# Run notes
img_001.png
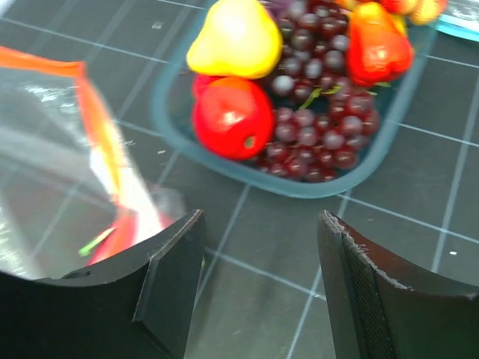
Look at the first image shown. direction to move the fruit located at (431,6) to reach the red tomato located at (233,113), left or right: left
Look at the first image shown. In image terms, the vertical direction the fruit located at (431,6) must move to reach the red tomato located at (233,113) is down.
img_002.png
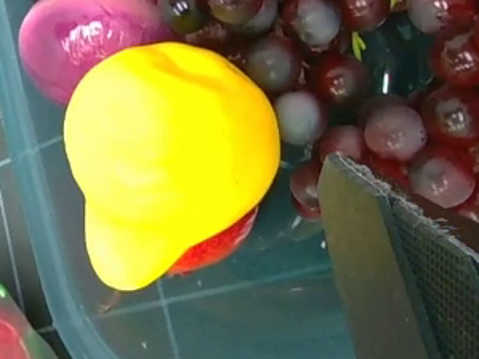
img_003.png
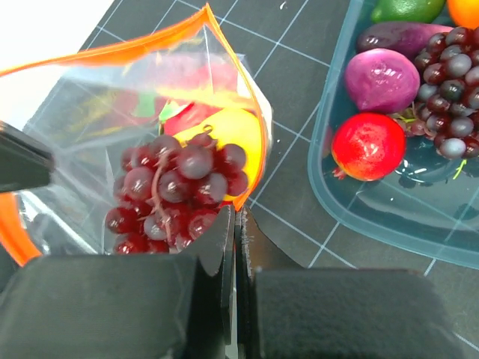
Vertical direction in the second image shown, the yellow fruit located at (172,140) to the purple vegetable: up.
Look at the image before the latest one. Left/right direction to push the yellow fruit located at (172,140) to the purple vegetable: left.
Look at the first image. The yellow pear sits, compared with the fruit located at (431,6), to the left in the photo.
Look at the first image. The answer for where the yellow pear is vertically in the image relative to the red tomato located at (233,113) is up.
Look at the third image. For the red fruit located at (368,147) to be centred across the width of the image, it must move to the left.
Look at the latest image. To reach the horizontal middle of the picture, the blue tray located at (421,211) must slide left.
